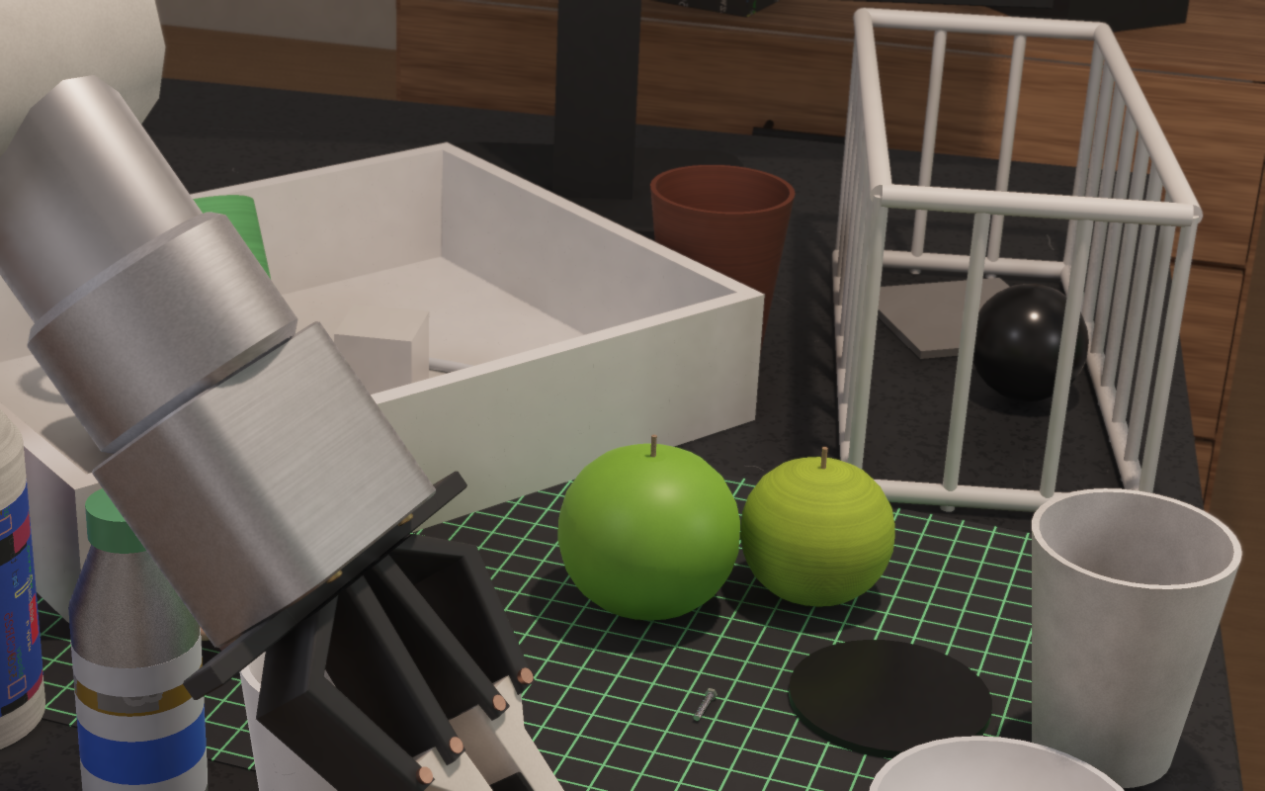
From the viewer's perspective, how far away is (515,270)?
131.2 centimetres

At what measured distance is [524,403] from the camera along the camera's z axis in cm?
106.5

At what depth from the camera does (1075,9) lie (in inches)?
74.54

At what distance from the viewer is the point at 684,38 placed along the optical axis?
6.266 ft

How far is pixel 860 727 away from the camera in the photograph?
904 mm

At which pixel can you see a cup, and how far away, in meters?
(1120, 632), 0.837 meters

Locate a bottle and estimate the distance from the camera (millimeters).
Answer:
(133, 666), 778 millimeters

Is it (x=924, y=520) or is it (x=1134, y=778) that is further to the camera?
(x=924, y=520)

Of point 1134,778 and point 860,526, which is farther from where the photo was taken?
point 860,526

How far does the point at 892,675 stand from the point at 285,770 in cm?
31.9

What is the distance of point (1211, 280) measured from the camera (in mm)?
1892

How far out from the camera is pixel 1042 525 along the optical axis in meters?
0.878

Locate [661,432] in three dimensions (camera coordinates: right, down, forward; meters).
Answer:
(0.016, 0.020, 1.136)

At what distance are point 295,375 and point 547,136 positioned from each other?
1057 millimetres

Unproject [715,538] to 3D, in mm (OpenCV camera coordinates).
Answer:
(37, 64, 950)

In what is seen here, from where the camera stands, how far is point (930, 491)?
108.8 centimetres

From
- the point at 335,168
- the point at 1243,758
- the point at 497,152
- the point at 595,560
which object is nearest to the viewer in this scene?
the point at 595,560

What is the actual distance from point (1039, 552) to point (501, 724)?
0.329 metres

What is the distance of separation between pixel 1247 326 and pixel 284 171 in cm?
239.5
